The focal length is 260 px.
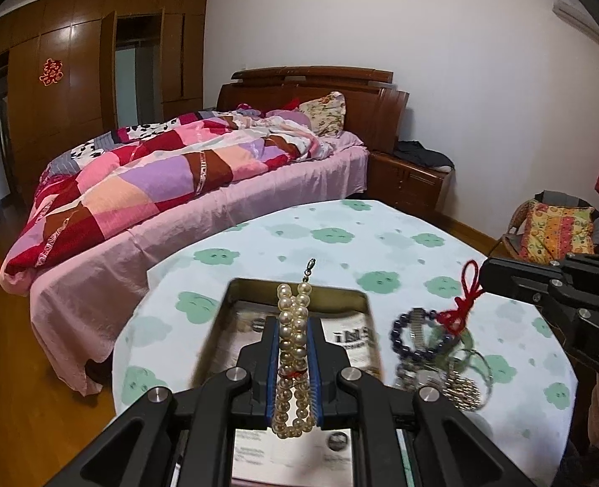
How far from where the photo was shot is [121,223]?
0.642m

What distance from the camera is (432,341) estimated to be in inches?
9.59

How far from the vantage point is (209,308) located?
27.5cm

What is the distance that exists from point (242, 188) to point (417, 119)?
144.0cm

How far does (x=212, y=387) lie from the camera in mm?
67

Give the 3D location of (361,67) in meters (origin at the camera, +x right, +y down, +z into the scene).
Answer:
(0.504, -1.410, 1.661)

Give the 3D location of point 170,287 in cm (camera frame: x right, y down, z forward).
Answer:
(-16.1, 5.4, 29.1)

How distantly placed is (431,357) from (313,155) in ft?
4.140

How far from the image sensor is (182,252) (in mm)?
357

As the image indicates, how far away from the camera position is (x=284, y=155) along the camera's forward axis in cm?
122.2

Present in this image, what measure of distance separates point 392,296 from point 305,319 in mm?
238

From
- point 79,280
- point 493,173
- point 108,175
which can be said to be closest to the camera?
point 79,280

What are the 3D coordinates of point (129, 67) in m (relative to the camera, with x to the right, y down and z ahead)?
(-2.376, -2.575, 2.407)

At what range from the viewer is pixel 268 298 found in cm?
27.8

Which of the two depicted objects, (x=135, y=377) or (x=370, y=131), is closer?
(x=135, y=377)

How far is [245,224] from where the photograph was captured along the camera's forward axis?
1.419 ft

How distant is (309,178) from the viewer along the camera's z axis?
1.216m

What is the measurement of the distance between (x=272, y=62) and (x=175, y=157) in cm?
198.5

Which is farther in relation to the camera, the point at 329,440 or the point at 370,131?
the point at 370,131

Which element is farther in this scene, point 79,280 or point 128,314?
point 128,314

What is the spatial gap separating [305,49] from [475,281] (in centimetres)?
250.4

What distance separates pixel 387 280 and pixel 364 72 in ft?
5.957

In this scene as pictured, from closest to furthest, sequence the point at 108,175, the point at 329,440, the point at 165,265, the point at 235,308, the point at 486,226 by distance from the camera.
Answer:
the point at 329,440
the point at 235,308
the point at 165,265
the point at 108,175
the point at 486,226
